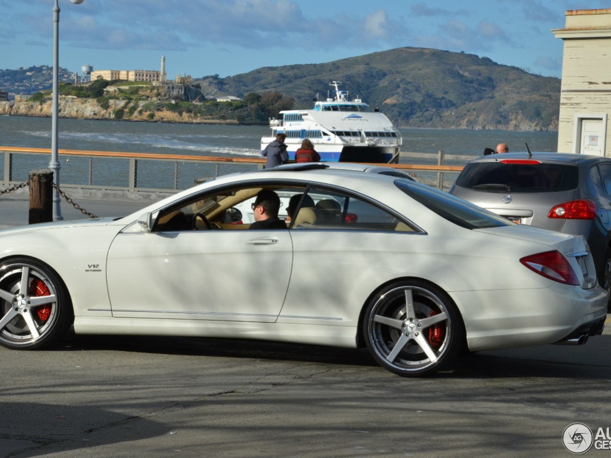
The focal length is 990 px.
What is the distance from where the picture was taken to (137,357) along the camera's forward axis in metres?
7.50

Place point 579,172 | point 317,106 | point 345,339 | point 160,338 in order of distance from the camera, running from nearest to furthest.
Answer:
point 345,339 < point 160,338 < point 579,172 < point 317,106

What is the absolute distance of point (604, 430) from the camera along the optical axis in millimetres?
5540

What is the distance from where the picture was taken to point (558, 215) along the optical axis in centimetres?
1010

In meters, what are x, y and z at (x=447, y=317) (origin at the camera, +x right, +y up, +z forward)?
(0.95, -0.59, 6.67)

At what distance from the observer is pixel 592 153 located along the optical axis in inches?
1026

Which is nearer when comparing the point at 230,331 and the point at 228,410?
the point at 228,410

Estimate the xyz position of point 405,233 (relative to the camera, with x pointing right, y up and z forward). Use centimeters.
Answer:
(69, -3, 686)

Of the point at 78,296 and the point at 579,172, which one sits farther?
the point at 579,172

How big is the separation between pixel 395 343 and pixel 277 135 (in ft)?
43.7

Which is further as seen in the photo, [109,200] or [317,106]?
[317,106]

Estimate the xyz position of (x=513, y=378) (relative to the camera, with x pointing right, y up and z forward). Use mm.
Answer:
(1468, -1058, 6991)

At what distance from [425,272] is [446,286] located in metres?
0.17

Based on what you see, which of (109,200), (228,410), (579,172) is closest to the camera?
(228,410)

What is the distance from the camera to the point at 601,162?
10.9 meters

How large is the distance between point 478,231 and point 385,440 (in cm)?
209

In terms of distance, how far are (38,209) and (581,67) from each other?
55.8 ft

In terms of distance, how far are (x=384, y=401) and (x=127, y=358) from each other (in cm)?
225

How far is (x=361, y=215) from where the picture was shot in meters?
7.06

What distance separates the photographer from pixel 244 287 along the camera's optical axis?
7.06 m

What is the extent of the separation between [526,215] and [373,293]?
389 centimetres

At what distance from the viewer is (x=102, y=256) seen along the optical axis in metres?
7.36

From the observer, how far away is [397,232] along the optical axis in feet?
22.6
